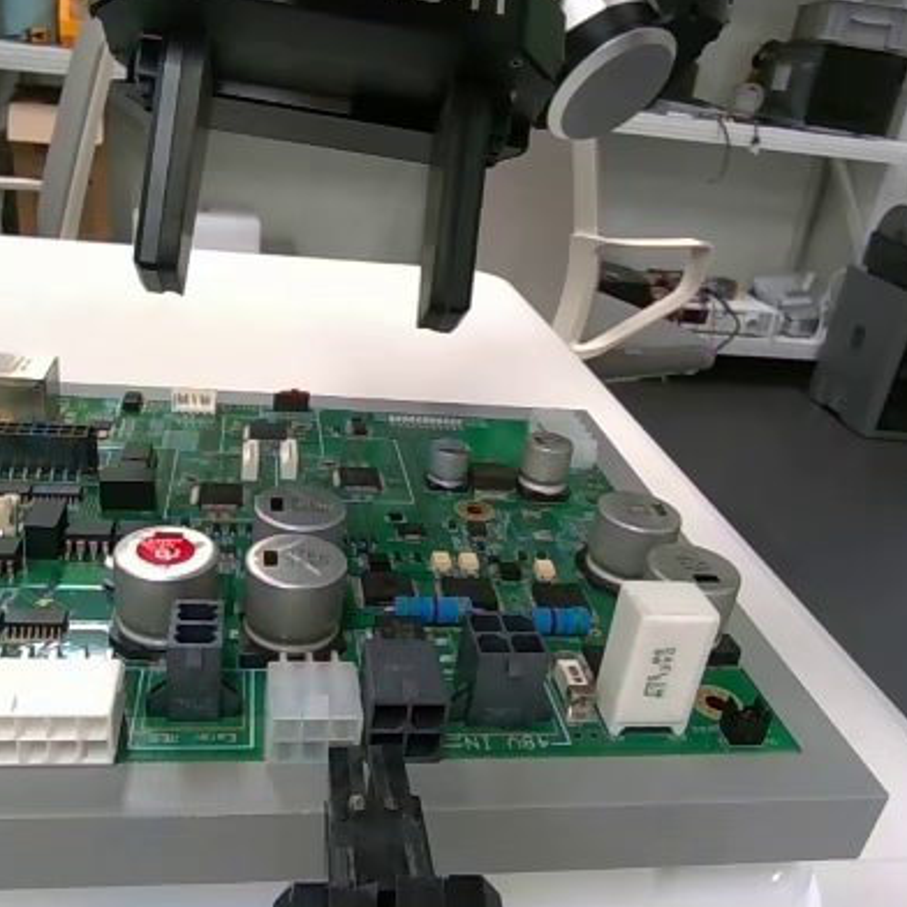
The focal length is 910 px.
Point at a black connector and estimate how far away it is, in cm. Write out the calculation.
Location: (406, 688)
Edge pixels: (362, 695), (447, 695)
Apparent size = 447 - 362 = 85 px
Physical size ≈ 1.3 cm
Depth = focal length · physical size / apparent size = 910 · 1.3 / 85 = 13.9 cm
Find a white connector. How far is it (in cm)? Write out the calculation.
Location: (318, 709)
Edge pixels: (313, 662), (313, 762)
Apparent size = 762 - 662 = 100 px
Physical size ≈ 1.5 cm
Depth = focal length · physical size / apparent size = 910 · 1.5 / 100 = 13.7 cm
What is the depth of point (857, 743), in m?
0.410
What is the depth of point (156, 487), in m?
0.214
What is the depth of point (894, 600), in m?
2.234
